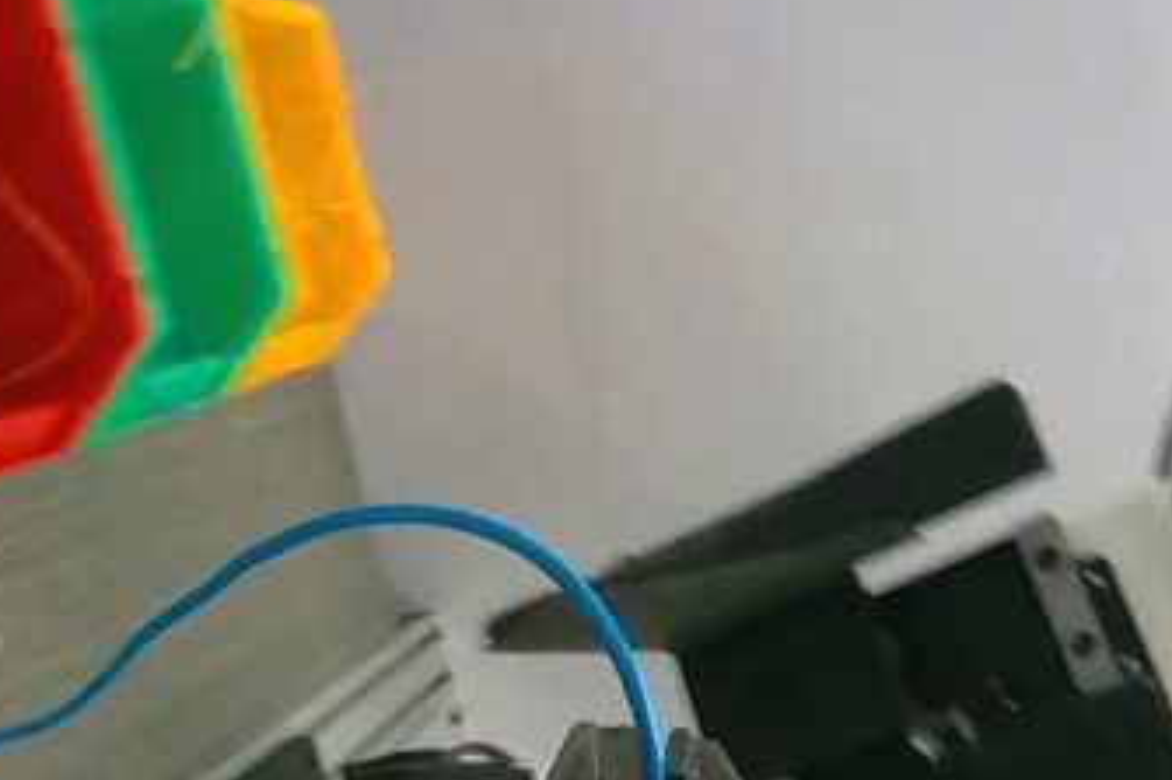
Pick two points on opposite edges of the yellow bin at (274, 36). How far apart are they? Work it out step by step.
True span ~ 18.0 cm
Edges: (292, 1), (311, 364)
Span in pixels = sqrt((311 - 292)**2 + (364 - 1)**2) = 363 px
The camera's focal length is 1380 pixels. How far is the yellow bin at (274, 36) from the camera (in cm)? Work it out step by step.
Depth = focal length * true span / span in pixels = 1380 * 18.0 / 363 = 68.4 cm
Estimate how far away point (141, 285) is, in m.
0.51
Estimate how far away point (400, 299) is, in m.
0.87
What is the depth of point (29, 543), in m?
0.55
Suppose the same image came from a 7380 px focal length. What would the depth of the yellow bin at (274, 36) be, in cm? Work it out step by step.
Depth = focal length * true span / span in pixels = 7380 * 18.0 / 363 = 366.0 cm
